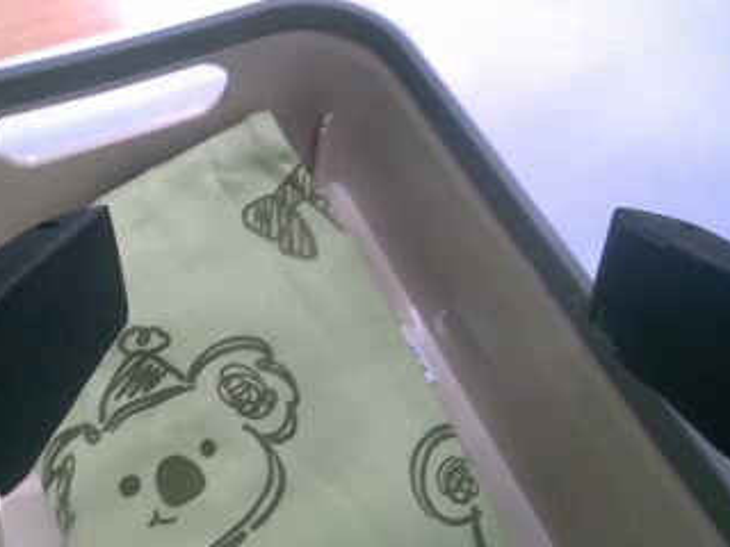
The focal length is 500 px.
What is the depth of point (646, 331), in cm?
8.0
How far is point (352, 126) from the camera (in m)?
0.20
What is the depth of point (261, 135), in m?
0.18
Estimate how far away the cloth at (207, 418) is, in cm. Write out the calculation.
Real size ≈ 12.6 cm
Edge pixels: (48, 501), (394, 322)
Size in the image = √((394 − 48)² + (501 − 322)²) = 390 px
Distance from the camera = focal length × real size / size in the image = 500 × 12.6 / 390 = 16.2 cm
